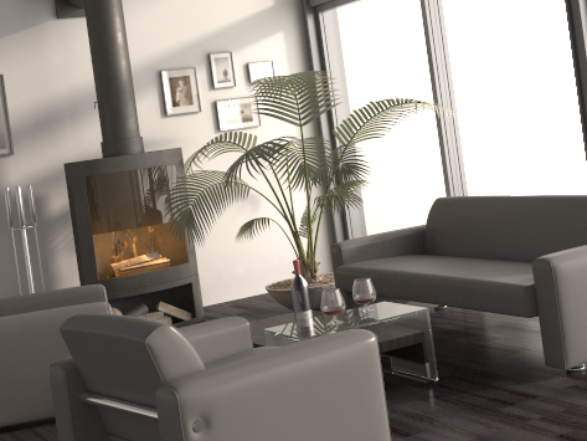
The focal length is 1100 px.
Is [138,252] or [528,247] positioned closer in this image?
[528,247]

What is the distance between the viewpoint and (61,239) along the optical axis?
805 cm

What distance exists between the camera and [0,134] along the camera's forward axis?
7.82 metres

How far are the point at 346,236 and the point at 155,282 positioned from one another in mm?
1964

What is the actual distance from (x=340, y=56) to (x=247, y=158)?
2233 millimetres

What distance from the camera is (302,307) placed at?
5.47 metres

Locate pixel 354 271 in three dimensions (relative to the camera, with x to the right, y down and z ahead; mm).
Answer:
(355, 293, 6445)

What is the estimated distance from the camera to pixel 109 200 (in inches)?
294

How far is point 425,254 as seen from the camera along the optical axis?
692cm

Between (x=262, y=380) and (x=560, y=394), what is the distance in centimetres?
169

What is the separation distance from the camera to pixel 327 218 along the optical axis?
9027mm

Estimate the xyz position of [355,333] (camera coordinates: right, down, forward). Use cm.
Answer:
(22, 39, 387)

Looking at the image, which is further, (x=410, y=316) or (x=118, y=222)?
(x=118, y=222)

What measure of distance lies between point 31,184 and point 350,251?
2.36m

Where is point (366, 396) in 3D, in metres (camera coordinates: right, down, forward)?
(0.25, 0.60, 3.84)

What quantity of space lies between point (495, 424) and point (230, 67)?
481cm

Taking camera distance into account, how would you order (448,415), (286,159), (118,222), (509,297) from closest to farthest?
(448,415)
(509,297)
(118,222)
(286,159)

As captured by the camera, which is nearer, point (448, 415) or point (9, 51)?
point (448, 415)

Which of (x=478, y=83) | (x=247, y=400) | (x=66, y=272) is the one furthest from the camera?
(x=478, y=83)

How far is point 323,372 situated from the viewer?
3.73 meters

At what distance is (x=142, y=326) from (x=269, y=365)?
17.0 inches

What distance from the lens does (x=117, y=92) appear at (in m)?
7.54

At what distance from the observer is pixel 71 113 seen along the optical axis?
8066 mm
